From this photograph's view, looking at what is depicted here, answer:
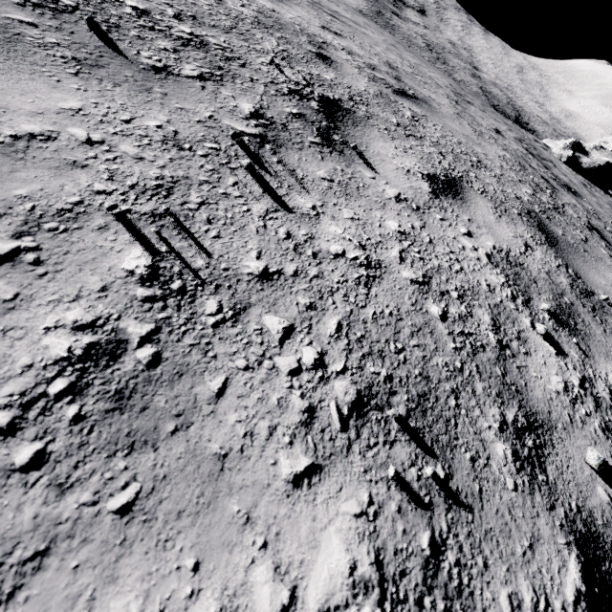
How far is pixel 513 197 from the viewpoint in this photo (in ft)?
9.90

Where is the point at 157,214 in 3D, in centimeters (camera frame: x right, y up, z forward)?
(-48, 29, 99)

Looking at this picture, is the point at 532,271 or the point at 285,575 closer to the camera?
the point at 285,575

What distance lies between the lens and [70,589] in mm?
464

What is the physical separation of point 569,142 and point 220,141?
16100 millimetres

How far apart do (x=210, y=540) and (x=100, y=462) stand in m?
0.25

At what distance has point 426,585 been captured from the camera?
2.17ft

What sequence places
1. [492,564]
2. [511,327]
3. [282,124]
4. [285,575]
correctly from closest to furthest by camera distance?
[285,575] < [492,564] < [511,327] < [282,124]

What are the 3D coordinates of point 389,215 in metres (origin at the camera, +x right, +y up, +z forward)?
(0.45, 0.49, 1.66)

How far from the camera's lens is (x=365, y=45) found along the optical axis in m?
5.51

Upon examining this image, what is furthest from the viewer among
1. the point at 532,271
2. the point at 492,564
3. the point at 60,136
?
the point at 532,271

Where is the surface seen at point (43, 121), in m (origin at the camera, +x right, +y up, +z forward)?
(-0.87, 0.61, 1.01)

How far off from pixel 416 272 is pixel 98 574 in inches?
54.6

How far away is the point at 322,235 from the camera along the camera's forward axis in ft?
4.23

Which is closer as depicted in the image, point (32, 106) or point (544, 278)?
point (32, 106)

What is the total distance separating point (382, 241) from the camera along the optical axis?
4.80 ft

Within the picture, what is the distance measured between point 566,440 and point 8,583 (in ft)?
5.13

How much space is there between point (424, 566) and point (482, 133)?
6099 millimetres

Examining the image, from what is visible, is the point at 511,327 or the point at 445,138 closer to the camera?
the point at 511,327

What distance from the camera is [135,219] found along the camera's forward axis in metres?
0.94

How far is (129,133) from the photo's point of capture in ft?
3.81

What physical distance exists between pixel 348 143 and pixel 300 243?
123 centimetres

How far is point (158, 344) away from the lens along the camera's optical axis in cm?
74
